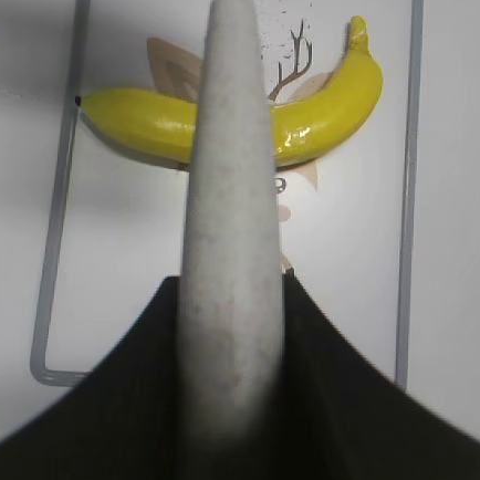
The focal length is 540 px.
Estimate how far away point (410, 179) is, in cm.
35.2
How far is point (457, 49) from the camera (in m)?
0.371
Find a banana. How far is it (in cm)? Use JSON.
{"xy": [323, 123], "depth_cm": 31.6}
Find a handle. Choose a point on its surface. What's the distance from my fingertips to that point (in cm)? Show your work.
Where the fingertips would meet: at (231, 321), depth: about 12.1 cm
Handle: at (232, 184), depth: about 10.1 cm
Forward = object depth - fingertip depth = 10.1 - 12.1 = -2.0 cm
Right of the fingertips: about 0.0 cm
Down from the fingertips: about -3.0 cm
Straight-line distance = sqrt(forward^2 + right^2 + down^2) = sqrt((-2.0)^2 + 0.0^2 + (-3.0)^2) = 3.6 cm
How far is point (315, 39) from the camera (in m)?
0.354
